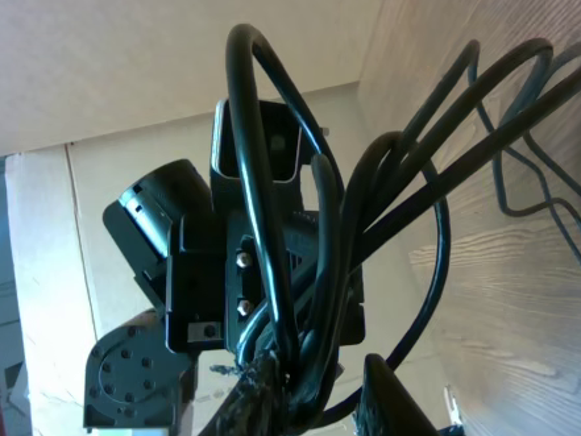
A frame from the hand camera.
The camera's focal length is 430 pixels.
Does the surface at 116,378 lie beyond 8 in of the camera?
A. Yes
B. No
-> A.
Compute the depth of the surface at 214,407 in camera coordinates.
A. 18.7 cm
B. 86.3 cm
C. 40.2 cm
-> B.
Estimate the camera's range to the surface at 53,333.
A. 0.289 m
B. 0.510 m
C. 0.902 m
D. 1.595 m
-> C.
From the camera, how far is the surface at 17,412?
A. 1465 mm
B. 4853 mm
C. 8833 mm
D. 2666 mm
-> D.
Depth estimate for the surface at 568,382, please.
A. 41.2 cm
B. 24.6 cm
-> A.
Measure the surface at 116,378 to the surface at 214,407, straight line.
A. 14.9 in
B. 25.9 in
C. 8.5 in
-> B.
